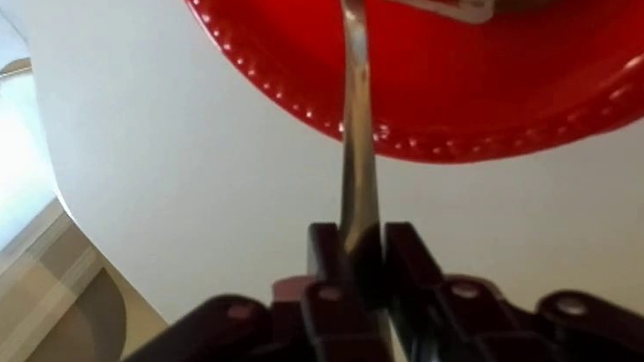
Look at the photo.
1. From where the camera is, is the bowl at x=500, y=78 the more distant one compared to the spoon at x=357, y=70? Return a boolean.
true
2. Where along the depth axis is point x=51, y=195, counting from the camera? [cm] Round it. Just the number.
149
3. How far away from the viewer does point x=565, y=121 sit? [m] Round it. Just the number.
0.19
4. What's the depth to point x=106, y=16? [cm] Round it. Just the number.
25
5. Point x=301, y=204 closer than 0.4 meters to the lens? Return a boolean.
true
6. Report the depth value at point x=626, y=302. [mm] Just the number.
254
